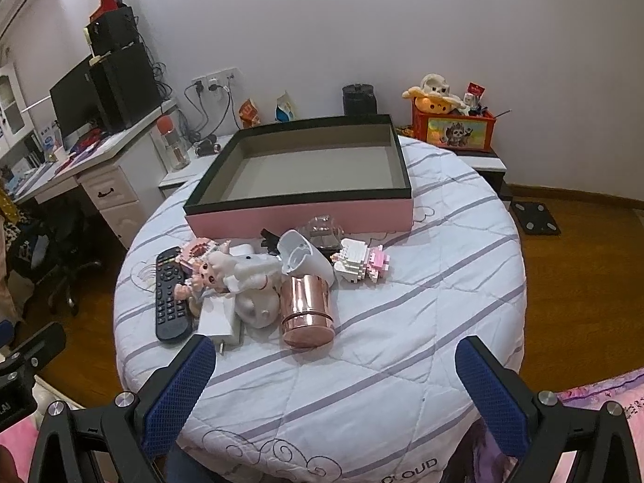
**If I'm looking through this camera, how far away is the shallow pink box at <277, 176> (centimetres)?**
44 centimetres

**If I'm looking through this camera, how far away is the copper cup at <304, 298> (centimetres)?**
24 centimetres

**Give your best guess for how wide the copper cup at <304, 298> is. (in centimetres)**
4 centimetres

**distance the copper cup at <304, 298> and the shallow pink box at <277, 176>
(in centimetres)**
26 centimetres

